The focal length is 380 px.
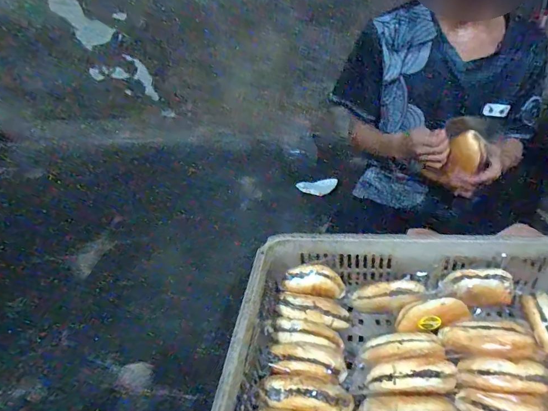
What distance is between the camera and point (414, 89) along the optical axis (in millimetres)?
852

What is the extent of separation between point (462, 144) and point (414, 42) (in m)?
0.281

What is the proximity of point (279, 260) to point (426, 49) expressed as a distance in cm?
56.7

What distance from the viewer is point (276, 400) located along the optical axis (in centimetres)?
57.1

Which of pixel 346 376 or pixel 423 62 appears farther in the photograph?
pixel 423 62

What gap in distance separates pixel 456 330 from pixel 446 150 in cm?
31.9

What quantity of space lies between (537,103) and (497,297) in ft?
1.522

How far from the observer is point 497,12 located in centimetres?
75.9

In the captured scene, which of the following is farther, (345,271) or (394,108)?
(394,108)

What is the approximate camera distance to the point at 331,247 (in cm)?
74.6

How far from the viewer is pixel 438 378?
1.822 feet

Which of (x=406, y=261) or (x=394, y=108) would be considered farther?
(x=394, y=108)

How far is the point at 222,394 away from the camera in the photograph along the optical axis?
0.523m

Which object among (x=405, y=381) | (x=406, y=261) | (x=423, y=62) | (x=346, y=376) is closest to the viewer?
(x=405, y=381)

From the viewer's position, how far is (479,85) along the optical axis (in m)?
0.825

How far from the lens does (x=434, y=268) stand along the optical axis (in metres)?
0.731

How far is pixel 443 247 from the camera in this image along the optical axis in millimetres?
716

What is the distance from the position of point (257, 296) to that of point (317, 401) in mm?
194

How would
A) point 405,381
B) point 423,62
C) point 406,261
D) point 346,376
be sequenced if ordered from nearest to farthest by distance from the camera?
1. point 405,381
2. point 346,376
3. point 406,261
4. point 423,62

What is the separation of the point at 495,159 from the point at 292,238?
1.379 feet

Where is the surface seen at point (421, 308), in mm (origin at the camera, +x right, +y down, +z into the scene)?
(266, 186, 663)

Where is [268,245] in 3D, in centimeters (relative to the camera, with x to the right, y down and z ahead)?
(-0.8, 7.7, 73.6)

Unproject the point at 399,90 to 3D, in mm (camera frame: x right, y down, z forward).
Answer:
(293, -265, 856)
